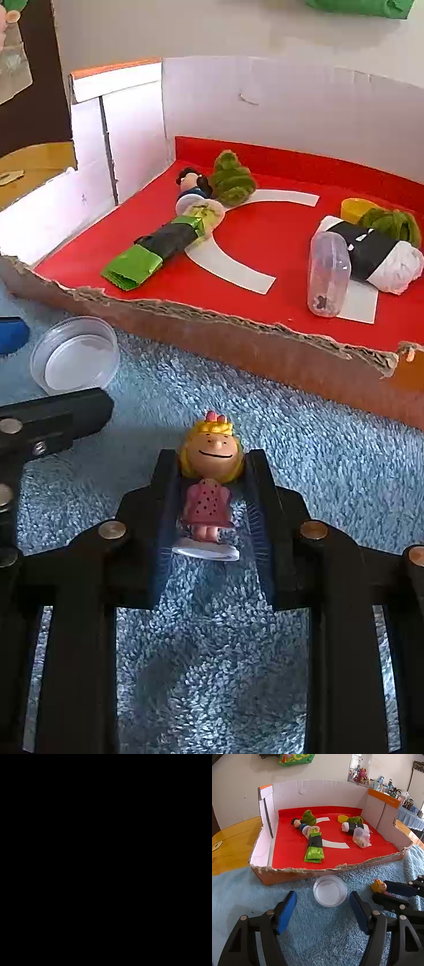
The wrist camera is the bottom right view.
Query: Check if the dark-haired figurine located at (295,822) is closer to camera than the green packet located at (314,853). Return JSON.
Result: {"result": false}
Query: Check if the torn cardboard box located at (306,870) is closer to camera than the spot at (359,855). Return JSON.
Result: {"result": true}
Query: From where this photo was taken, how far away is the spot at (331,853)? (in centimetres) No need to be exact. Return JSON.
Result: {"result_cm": 16}
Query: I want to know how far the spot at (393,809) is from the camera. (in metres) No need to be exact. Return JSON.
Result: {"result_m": 0.17}
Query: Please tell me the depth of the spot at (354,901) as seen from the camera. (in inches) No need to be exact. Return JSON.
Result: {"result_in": 4}
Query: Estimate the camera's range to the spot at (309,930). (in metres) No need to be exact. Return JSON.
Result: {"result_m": 0.09}
